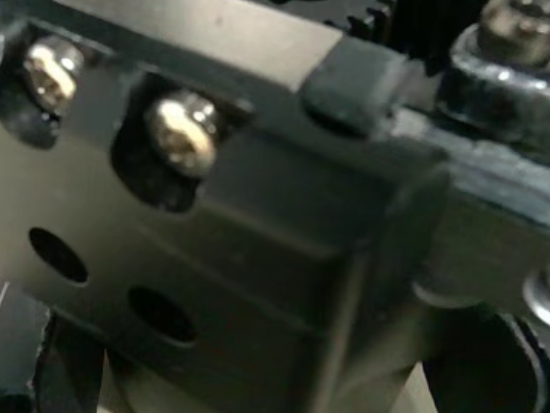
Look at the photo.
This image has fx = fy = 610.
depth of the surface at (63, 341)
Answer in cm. 6.6 cm
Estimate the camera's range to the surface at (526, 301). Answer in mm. 48 mm
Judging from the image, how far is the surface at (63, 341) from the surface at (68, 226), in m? 0.021 m
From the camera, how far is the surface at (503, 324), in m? 0.070 m
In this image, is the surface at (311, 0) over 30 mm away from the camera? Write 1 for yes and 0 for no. 1
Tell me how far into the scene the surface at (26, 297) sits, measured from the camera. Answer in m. 0.066 m
